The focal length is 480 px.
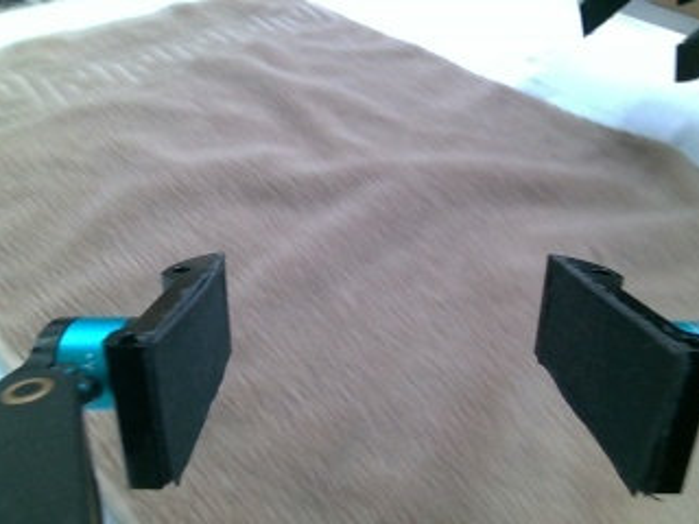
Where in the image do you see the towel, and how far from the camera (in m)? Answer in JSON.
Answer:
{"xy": [365, 164], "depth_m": 0.279}

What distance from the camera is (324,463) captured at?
162 millimetres

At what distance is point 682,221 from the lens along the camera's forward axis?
0.278 meters

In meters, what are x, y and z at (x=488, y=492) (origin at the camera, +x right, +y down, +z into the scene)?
(0.047, 0.078, 0.162)

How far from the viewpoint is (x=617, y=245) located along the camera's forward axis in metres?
0.258

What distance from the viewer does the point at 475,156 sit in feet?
0.982

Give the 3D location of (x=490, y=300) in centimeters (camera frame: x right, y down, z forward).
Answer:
(6.5, 1.8, 22.1)

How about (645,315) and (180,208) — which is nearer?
(645,315)

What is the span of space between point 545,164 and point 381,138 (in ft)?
0.344

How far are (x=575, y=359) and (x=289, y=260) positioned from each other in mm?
149

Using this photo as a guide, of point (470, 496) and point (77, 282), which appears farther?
point (77, 282)

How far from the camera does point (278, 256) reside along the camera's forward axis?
0.222m

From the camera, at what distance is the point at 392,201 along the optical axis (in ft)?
0.850

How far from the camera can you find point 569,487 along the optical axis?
0.166 metres

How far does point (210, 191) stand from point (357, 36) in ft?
0.719

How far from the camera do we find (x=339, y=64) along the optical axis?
14.16 inches

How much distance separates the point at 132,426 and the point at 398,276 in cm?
16.4

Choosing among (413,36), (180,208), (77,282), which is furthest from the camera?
(413,36)
